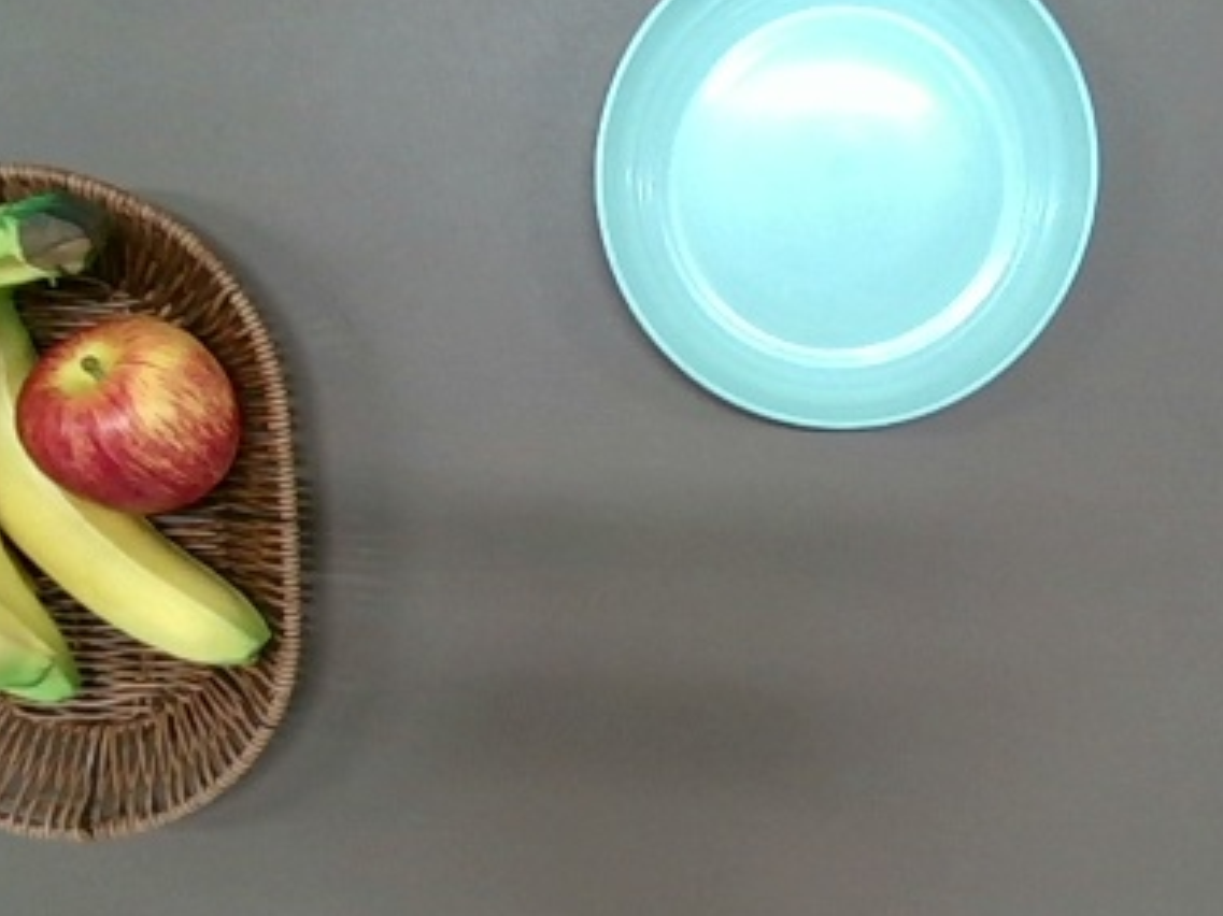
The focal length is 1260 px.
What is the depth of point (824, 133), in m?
0.504
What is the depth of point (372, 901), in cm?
57.2
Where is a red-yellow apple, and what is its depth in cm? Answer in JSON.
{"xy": [124, 411], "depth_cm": 45.7}
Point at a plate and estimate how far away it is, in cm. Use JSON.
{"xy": [850, 127], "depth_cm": 50.4}
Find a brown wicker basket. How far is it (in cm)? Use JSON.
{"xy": [159, 733], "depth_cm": 54.3}
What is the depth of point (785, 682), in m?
0.554
